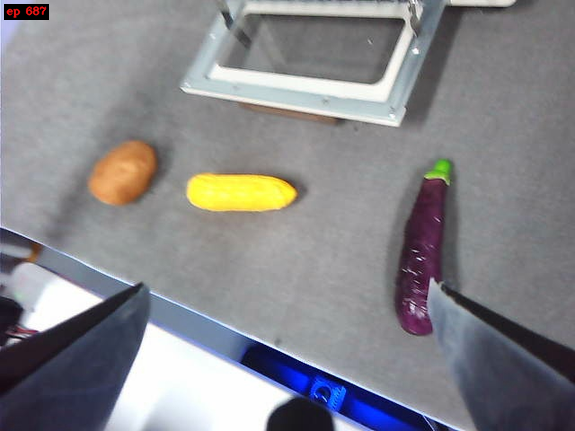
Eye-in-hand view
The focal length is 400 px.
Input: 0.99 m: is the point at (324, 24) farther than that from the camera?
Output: No.
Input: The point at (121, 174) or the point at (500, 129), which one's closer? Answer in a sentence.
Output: Comparing how far the point at (500, 129) and the point at (121, 174) are from the camera, the nearer is the point at (500, 129).
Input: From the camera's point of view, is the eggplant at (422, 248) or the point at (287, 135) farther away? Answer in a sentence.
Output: Checking the point at (287, 135) against the eggplant at (422, 248), the farther from the camera turns out to be the point at (287, 135).
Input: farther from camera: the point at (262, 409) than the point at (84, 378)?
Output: Yes.
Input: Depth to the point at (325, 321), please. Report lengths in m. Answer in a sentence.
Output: The depth of the point at (325, 321) is 0.41 m.
